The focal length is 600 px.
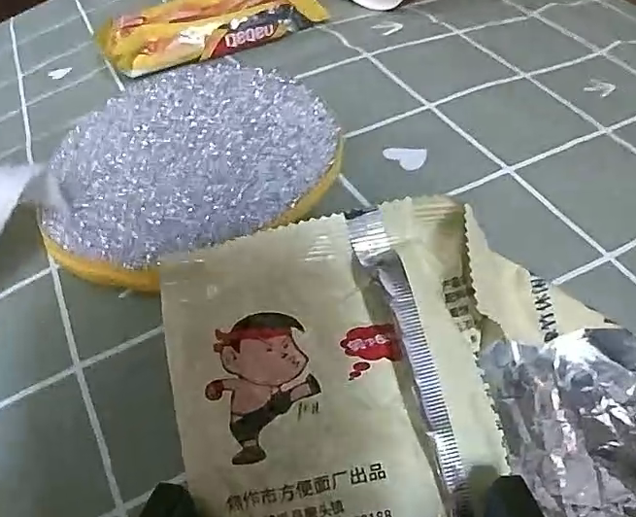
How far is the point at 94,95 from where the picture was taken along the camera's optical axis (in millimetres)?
265

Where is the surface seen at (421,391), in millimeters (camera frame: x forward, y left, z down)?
(124, -22, 28)

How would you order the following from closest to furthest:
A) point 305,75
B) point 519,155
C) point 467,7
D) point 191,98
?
point 519,155 < point 191,98 < point 305,75 < point 467,7

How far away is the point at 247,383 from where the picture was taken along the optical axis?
0.131 metres

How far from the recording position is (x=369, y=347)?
0.435ft

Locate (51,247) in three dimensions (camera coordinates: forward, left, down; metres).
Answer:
(0.183, 0.087, -0.006)

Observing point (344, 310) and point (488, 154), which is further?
point (488, 154)

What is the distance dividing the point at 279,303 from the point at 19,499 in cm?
8.3

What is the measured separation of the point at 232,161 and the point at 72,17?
25.0 cm

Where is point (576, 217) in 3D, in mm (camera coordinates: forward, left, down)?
(170, -78, -14)

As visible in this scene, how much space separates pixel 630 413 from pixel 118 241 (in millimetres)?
146

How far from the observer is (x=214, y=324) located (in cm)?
14.2

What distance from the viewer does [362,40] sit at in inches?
10.39

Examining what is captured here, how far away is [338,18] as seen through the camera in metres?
0.284

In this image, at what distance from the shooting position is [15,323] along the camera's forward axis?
171 mm

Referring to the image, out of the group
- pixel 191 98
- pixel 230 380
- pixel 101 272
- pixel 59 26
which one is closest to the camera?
pixel 230 380

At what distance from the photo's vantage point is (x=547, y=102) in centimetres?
21.4

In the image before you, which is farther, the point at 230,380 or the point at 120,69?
the point at 120,69

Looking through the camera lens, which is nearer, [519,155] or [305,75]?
[519,155]

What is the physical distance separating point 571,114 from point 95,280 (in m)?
0.177

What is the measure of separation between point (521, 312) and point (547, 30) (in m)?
0.186

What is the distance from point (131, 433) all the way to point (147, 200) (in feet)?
0.251

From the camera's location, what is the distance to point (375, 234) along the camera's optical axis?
0.149 metres
